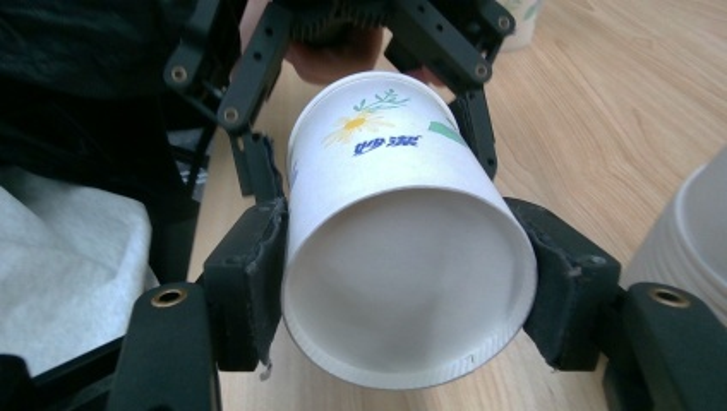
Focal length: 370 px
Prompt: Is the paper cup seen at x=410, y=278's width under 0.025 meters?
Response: no

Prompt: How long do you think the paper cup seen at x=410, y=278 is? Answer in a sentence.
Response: End to end, the paper cup seen at x=410, y=278 spans about 0.080 meters.

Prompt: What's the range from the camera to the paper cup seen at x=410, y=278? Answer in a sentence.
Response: Relative to the camera, the paper cup seen at x=410, y=278 sits at a depth of 0.076 meters.

